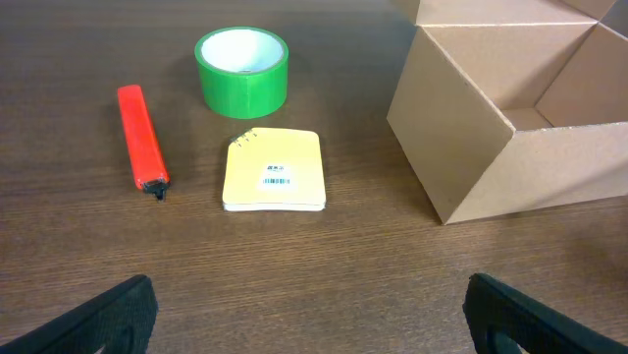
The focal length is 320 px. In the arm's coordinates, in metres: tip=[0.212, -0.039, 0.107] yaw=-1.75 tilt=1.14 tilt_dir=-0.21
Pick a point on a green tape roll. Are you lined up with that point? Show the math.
Green tape roll: at (240, 53)
Going straight down, the gripper lands: below the picture
Error right in the picture: about -0.073 m
Error up in the picture: about 0.283 m
Picture right, in the arm's axes = (cos(yaw), sin(yaw)) = (cos(-1.75), sin(-1.75)) = (-0.178, -0.984)
Picture up, in the arm's axes = (-sin(yaw), cos(yaw)) = (0.984, -0.178)
Move = error right * picture right + error up * picture up = -0.073 * (-0.178, -0.984) + 0.283 * (0.984, -0.178) = (0.291, 0.021) m
New position = tip + move = (0.212, -0.039) + (0.291, 0.021) = (0.503, -0.018) m
Length of the move = sqrt(0.291^2 + 0.021^2) = 0.292 m
Lined up (within 0.02 m)? 0.292 >= 0.02, so no
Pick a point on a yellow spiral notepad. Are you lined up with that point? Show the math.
Yellow spiral notepad: at (273, 176)
Going straight down, the gripper lands: below the picture
Error right in the picture: about -0.024 m
Error up in the picture: about 0.129 m
Picture right, in the arm's axes = (cos(yaw), sin(yaw)) = (cos(-1.75), sin(-1.75)) = (-0.178, -0.984)
Picture up, in the arm's axes = (-sin(yaw), cos(yaw)) = (0.984, -0.178)
Move = error right * picture right + error up * picture up = -0.024 * (-0.178, -0.984) + 0.129 * (0.984, -0.178) = (0.131, 0.001) m
New position = tip + move = (0.212, -0.039) + (0.131, 0.001) = (0.343, -0.038) m
Length of the move = sqrt(0.131^2 + 0.001^2) = 0.131 m
Lined up (within 0.02 m)? 0.131 >= 0.02, so no
